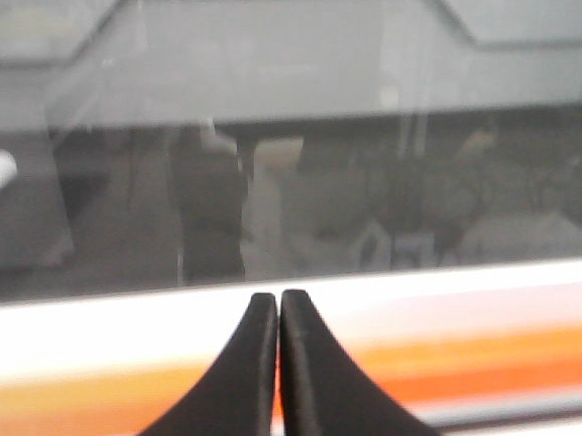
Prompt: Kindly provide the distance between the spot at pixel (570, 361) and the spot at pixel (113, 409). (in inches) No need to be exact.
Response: 9

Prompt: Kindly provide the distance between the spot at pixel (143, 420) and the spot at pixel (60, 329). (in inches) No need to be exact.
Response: 2

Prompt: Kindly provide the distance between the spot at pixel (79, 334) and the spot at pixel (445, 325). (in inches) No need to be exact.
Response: 7

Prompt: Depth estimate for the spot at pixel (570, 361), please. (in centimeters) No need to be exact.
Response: 26

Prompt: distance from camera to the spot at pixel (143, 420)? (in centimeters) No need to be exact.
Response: 24

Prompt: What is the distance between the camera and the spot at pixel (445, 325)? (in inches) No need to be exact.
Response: 10

